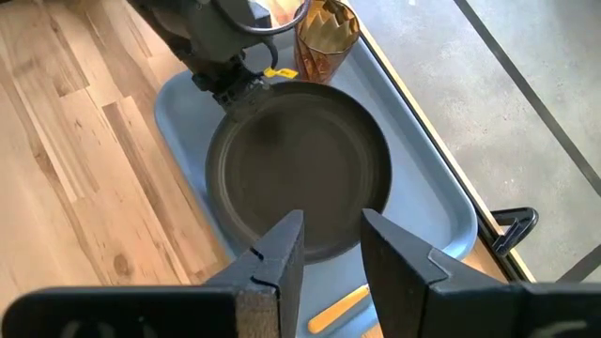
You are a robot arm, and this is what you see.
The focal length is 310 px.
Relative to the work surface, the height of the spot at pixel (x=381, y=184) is 3cm.
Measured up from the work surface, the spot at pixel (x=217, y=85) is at 12cm.
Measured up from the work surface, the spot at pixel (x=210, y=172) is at 3cm.
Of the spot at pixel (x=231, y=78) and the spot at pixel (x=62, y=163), the spot at pixel (x=62, y=163) is lower.
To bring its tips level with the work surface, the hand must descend 34cm.
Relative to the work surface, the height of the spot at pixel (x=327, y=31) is 11cm.
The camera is 45cm above the work surface.
